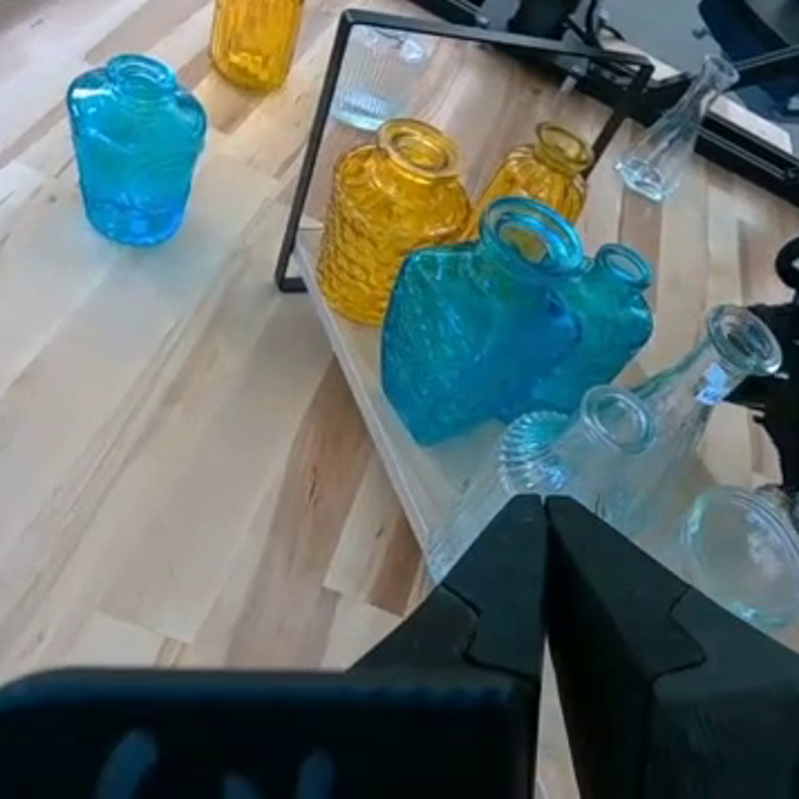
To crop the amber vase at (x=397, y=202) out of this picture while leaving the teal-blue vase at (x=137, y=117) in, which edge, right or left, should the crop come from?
Right.
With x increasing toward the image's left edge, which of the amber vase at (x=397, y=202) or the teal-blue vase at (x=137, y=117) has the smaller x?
The amber vase.
